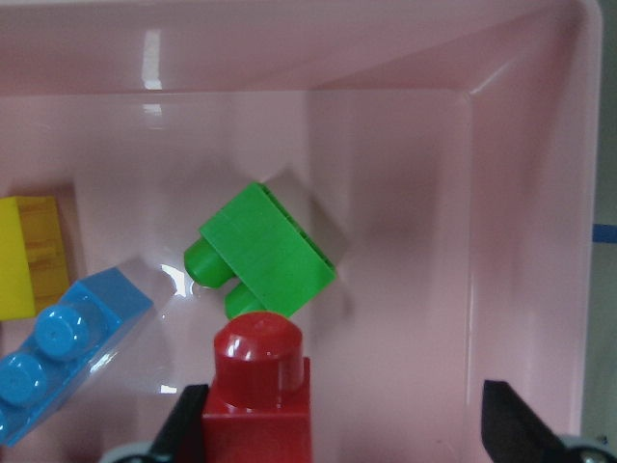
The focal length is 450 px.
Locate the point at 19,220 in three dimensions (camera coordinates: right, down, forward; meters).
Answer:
(-0.150, -0.006, 0.231)

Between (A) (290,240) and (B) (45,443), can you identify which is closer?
(A) (290,240)

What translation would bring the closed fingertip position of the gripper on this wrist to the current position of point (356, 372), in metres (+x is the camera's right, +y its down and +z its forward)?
(0.015, 0.024, 0.100)

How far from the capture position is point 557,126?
0.163 metres

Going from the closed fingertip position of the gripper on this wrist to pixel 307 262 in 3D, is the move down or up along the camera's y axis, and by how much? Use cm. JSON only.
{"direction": "up", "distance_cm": 4.2}

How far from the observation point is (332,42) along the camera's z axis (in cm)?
18.5

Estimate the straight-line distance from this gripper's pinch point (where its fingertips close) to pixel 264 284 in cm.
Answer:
7.9

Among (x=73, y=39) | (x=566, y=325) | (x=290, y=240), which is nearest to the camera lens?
(x=566, y=325)

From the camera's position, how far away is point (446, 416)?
26.0cm

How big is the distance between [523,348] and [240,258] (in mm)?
134

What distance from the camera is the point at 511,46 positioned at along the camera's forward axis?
0.182 metres

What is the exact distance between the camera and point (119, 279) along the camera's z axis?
253 millimetres

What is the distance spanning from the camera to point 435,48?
0.624ft

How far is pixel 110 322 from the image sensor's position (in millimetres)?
224

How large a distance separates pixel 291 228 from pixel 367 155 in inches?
2.52

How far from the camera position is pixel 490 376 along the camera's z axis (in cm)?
22.8

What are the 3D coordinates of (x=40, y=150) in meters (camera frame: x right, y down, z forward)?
(-0.155, -0.046, 0.257)

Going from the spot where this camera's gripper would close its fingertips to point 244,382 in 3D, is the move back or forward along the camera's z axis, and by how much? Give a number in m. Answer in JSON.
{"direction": "back", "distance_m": 0.034}

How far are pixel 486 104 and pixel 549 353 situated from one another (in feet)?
0.410

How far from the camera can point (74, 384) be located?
0.791 feet

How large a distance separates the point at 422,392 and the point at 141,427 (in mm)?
168

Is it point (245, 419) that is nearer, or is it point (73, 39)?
point (245, 419)

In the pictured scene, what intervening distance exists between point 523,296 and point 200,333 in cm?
17.3

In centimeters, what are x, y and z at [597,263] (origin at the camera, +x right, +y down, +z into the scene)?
(16.1, 1.8, 25.1)

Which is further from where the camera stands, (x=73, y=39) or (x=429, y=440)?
(x=429, y=440)

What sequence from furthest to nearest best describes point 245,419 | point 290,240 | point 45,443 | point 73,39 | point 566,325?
point 45,443
point 290,240
point 73,39
point 566,325
point 245,419

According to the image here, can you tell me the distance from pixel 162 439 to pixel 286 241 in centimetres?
12.2
